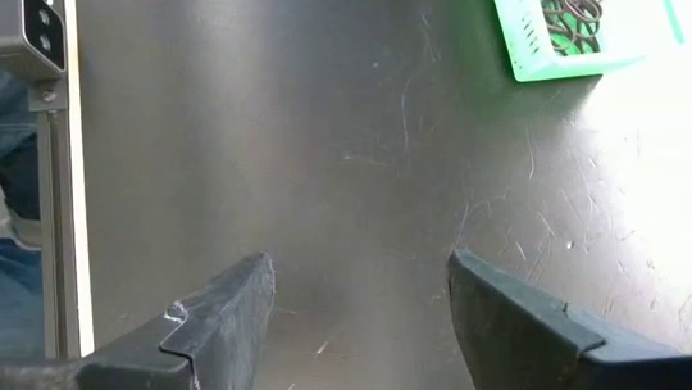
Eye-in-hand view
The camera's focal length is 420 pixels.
**Question:** Am I to the right of the green basket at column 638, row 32, meaning I should slide left?
**Answer:** no

**Question:** How much more forward travel do the fingers need to be level with the green basket, in cm?
**Answer:** 24.6

